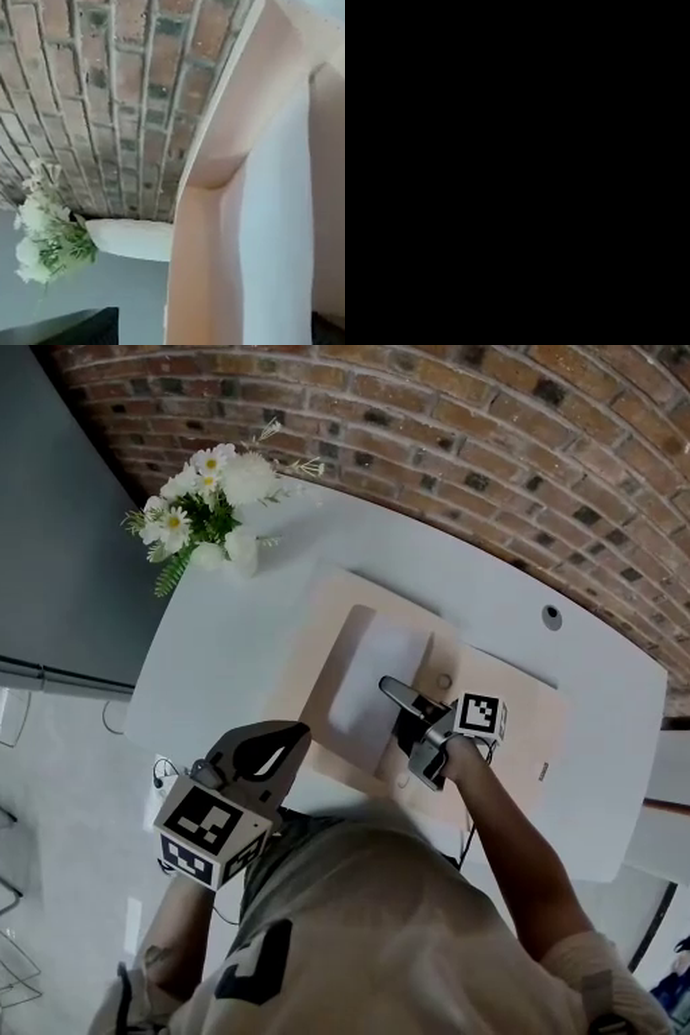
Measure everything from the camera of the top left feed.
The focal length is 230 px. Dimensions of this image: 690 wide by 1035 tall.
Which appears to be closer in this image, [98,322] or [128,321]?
[98,322]

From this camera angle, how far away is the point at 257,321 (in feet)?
0.42

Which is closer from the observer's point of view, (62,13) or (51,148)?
(62,13)

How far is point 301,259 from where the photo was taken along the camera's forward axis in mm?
107

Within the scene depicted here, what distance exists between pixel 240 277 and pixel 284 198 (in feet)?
0.27

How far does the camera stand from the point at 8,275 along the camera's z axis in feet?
2.31

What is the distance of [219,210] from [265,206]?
8.2 centimetres

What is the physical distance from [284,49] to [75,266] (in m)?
0.42

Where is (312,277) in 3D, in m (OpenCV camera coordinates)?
(0.071, 0.053, 0.095)

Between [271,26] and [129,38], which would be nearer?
[271,26]

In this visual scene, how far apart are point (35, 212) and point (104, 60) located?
27.4 cm

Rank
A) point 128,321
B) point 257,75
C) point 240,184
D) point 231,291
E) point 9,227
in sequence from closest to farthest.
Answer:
point 257,75 < point 231,291 < point 240,184 < point 128,321 < point 9,227

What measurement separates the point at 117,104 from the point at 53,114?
160 mm

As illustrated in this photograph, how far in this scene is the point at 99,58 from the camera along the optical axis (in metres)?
0.38

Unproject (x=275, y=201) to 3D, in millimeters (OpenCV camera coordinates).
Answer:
(70, 19, 144)

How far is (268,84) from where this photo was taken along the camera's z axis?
130 mm

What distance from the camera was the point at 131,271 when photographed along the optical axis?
790 mm

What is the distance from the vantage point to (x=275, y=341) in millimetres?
108

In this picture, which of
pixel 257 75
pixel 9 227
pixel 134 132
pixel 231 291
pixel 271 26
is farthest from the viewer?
pixel 9 227

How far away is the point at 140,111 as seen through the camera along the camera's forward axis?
0.47 m

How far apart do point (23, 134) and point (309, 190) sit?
0.65 m

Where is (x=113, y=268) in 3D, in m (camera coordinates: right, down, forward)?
(-0.224, 0.341, 0.787)

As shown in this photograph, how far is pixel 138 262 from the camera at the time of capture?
814mm
